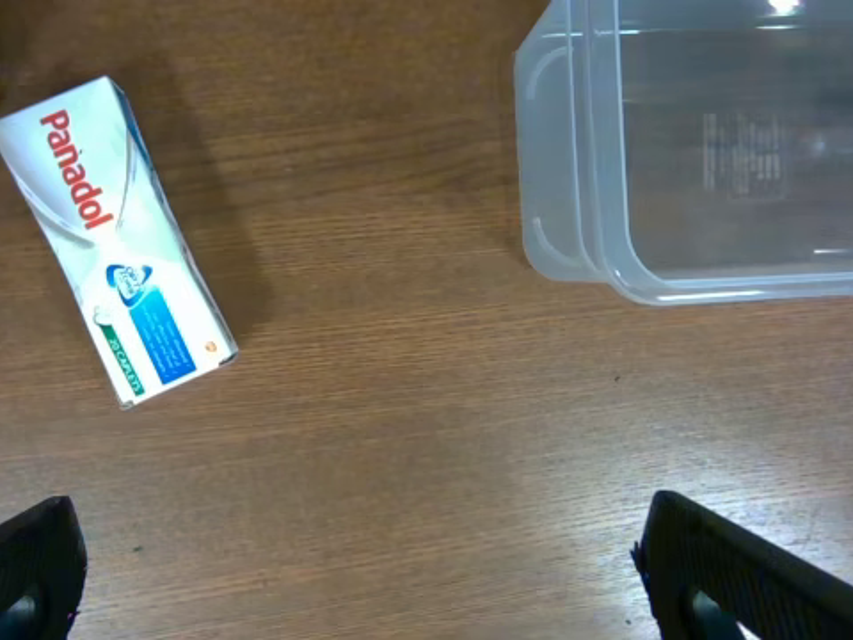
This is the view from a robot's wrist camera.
[request] How far must the arm move sideways so the gripper is aligned with the container seen at <727, 118>?
1. right: 173mm 2. left: 173mm
[reply] 1.
[request] For pointing straight at the container seen at <727, 118>, is the needed shift up or down in the camera frame?
1. down 2. up
[reply] 2.
[request] if the hand moves 500mm straight ahead, does it still fall short of the container seen at <727, 118>
1. No 2. Yes
[reply] 1.
